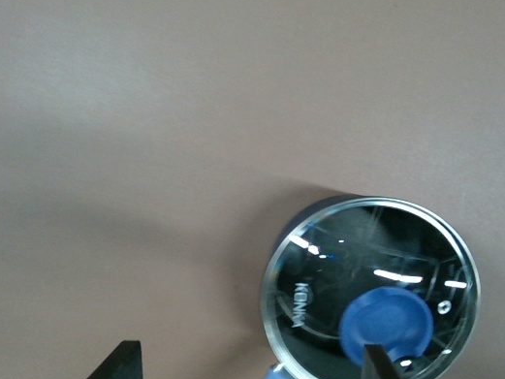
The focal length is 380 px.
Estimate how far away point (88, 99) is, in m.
0.352
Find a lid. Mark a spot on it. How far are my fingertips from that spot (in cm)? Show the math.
Where the fingertips would meet: at (252, 365), depth: about 16.4 cm
Lid: at (366, 269), depth: about 31.4 cm
Forward = object depth - fingertip depth = 31.4 - 16.4 = 15.0 cm
Right of the fingertips: about 8.6 cm
Down from the fingertips: about -2.3 cm
Total distance = sqrt(forward^2 + right^2 + down^2) = sqrt(15.0^2 + 8.6^2 + (-2.3)^2) = 17.4 cm
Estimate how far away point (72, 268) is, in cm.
37.7
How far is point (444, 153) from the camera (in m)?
0.365
